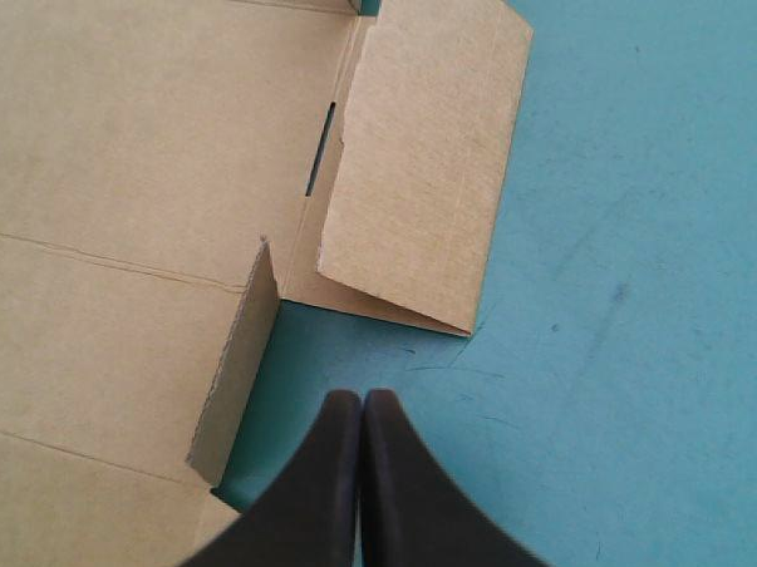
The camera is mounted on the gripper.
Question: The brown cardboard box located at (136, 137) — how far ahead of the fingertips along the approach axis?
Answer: 0.273 metres ahead.

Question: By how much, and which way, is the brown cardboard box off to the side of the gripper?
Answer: I'd say 0.132 metres left.

